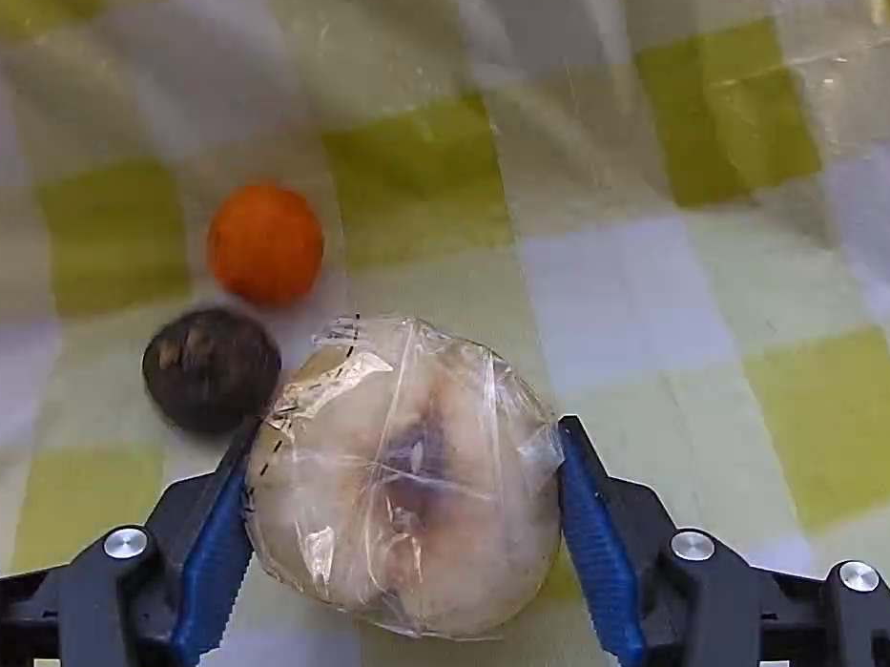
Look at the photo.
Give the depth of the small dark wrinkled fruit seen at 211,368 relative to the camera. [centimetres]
Roughly 15.9 cm.
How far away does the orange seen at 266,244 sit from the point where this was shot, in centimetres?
Around 18.2 cm.
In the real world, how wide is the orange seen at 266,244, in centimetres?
That'd be about 3.9 cm.
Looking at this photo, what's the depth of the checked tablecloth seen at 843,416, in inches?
Roughly 5.4 in.
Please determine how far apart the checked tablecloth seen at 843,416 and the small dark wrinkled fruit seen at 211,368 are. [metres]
Looks like 0.186 m.
